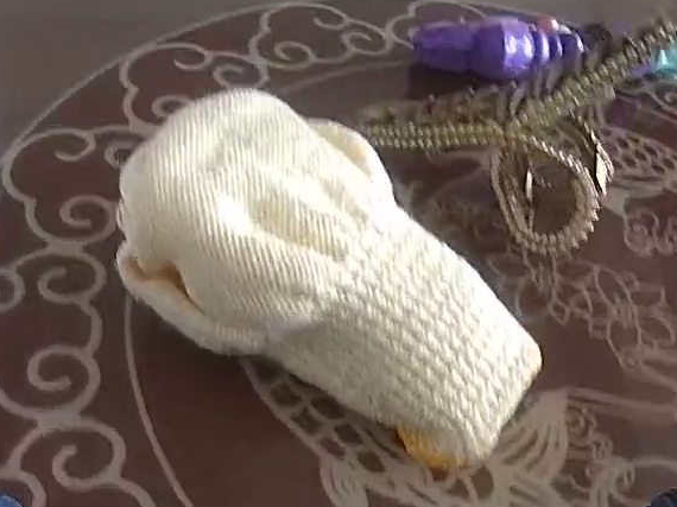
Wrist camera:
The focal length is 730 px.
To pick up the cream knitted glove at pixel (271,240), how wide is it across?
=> 5.3 cm
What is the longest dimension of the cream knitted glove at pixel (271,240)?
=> 10.8 cm
